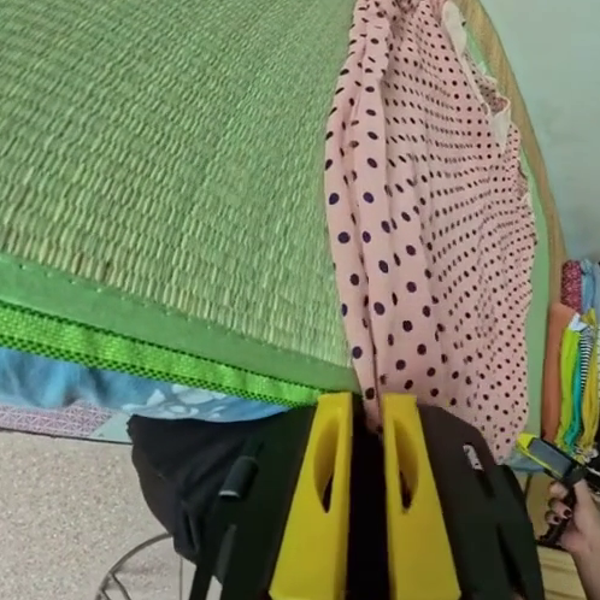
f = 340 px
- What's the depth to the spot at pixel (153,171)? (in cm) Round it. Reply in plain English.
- The estimated depth of the spot at pixel (153,171) from the camera is 15cm.
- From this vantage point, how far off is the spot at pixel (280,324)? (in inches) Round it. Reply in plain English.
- The z-distance from the camera to the spot at pixel (280,324) is 7in.
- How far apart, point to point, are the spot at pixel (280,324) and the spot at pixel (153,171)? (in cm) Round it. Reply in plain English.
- The distance of the spot at pixel (280,324) from the spot at pixel (153,171) is about 10cm.
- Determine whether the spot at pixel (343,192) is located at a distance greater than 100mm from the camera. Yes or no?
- Yes.
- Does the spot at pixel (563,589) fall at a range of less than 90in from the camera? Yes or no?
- Yes.
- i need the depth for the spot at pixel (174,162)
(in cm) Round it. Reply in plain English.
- Along the camera's viewing axis, the spot at pixel (174,162) is 15cm out.
